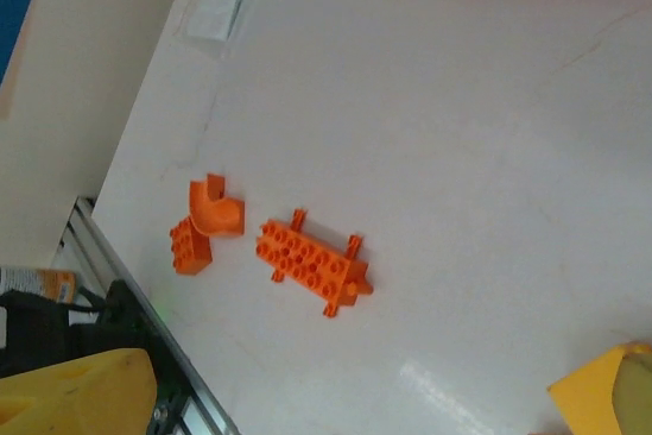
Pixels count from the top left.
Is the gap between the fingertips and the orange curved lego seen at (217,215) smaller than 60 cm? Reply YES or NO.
YES
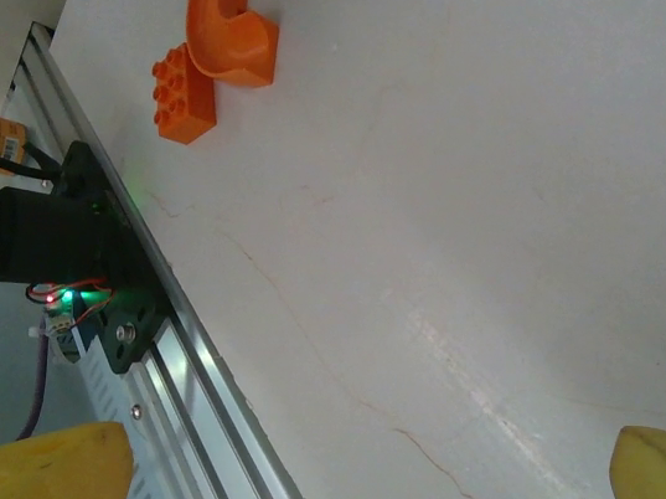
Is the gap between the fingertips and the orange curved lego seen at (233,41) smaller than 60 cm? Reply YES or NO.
YES
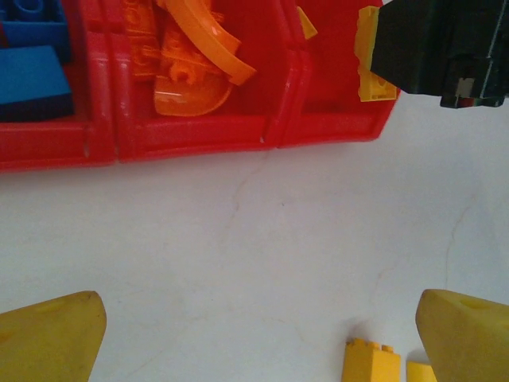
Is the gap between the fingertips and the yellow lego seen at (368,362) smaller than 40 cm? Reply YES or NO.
YES
